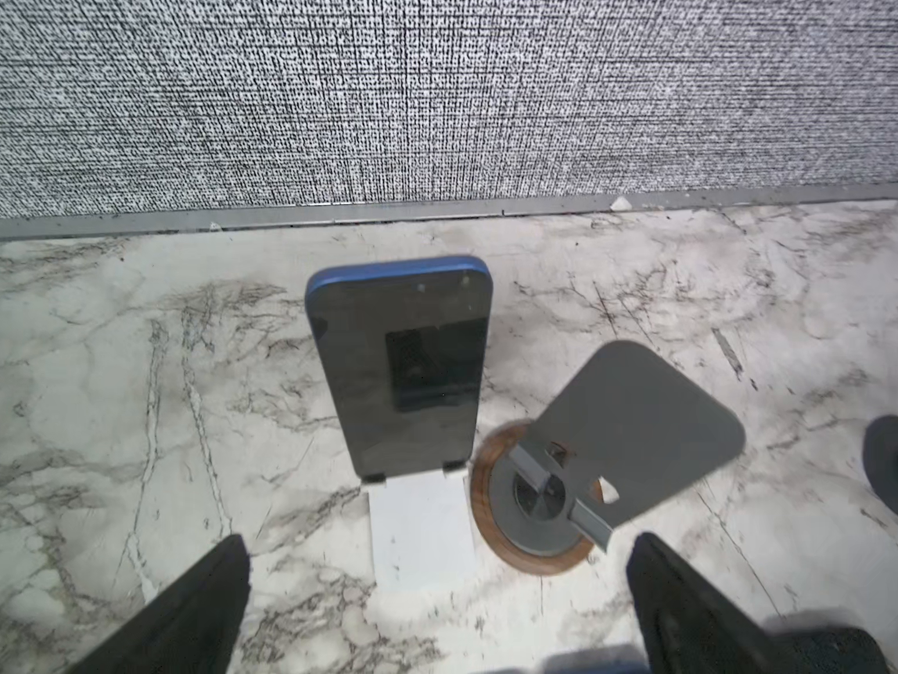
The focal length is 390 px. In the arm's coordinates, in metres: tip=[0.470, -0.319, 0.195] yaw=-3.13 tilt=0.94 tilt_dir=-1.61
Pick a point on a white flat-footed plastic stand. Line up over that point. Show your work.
White flat-footed plastic stand: at (418, 526)
Spot straight below the gripper: (415, 552)
Offset right in the picture ~ 0.002 m
Offset up in the picture ~ 0.014 m
Picture right, in the arm's axes = (cos(yaw), sin(yaw)) = (cos(-3.13), sin(-3.13)) = (-1.000, -0.012)
Picture up, in the arm's axes = (-sin(yaw), cos(yaw)) = (0.012, -1.000)
Move = offset right * picture right + offset up * picture up = 0.002 * (-1.000, -0.012) + 0.014 * (0.012, -1.000) = (-0.002, -0.014) m
Goal = tip + move = (0.470, -0.319) + (-0.002, -0.014) = (0.468, -0.333) m
Distance to move = sqrt((-0.002)**2 + (-0.014)**2) = 0.014 m
Already lined up (within 0.02 m)? 0.014 < 0.02, so yes
